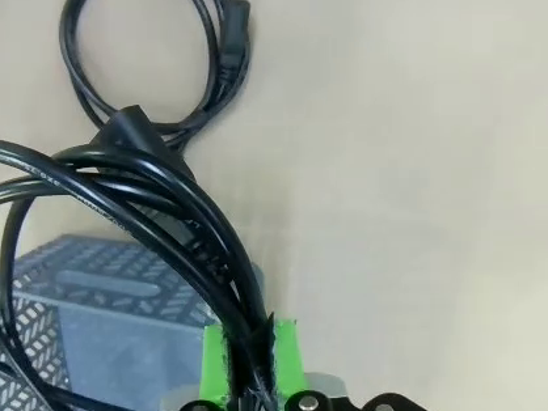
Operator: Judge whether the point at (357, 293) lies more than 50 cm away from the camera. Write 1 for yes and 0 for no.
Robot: 0
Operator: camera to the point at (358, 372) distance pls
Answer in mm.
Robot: 400
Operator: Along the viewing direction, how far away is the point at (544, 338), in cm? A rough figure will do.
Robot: 36
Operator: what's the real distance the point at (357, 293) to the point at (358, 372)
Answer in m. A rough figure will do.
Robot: 0.08
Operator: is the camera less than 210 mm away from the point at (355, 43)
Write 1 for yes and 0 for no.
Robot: 0
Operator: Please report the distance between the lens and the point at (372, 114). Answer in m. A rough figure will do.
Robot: 0.34
